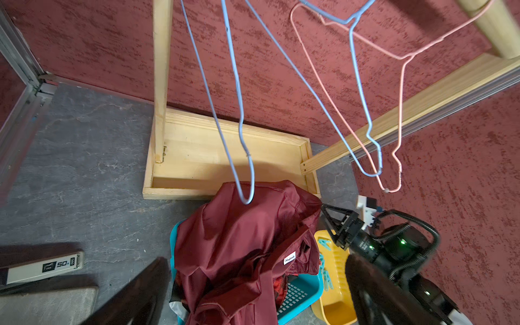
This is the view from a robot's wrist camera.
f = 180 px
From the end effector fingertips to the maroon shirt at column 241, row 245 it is 30.5 centimetres.
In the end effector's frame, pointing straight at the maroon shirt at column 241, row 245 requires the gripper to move down.
